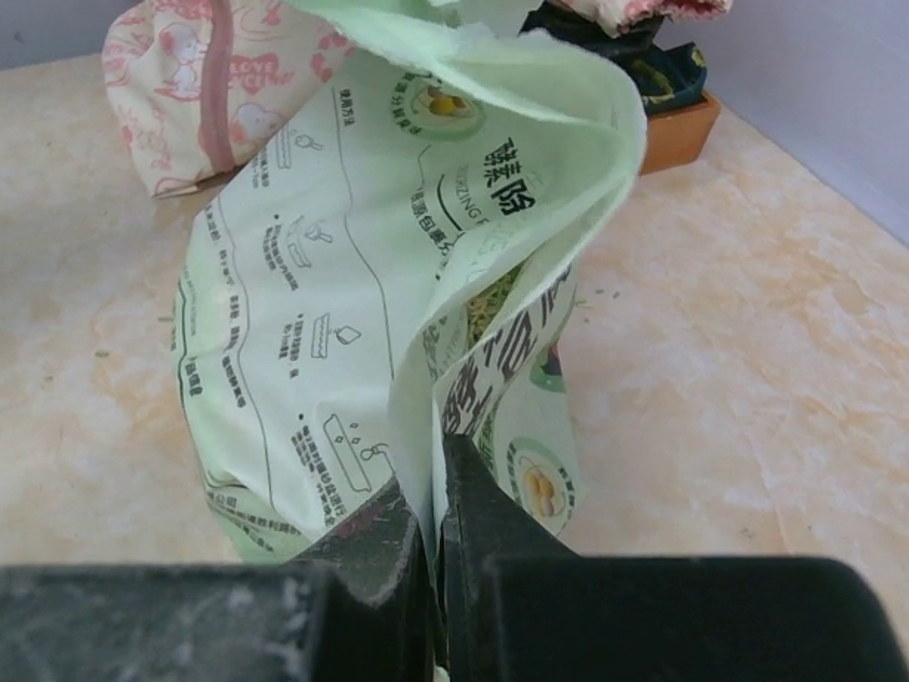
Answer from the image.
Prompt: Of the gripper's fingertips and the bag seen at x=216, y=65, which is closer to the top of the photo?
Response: the bag seen at x=216, y=65

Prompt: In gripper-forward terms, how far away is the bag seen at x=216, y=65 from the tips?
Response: about 31.0 centimeters

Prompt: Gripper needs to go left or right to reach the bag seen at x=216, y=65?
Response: left

